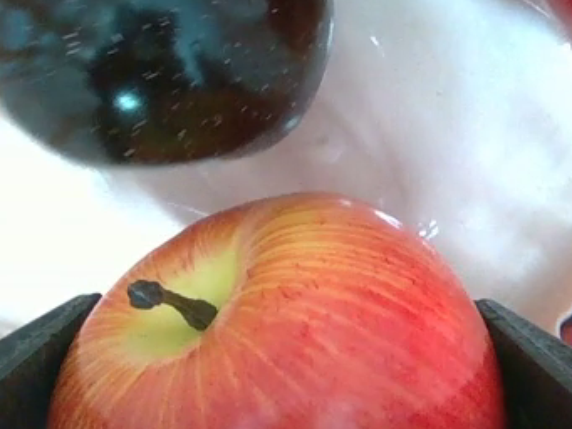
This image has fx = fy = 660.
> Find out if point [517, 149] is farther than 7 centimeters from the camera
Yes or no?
Yes
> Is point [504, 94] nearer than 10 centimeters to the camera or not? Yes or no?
No
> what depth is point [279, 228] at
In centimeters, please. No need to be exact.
11
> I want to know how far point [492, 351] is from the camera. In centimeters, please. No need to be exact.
11
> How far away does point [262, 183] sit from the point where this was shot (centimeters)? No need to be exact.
18
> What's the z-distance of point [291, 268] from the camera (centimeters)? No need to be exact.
10
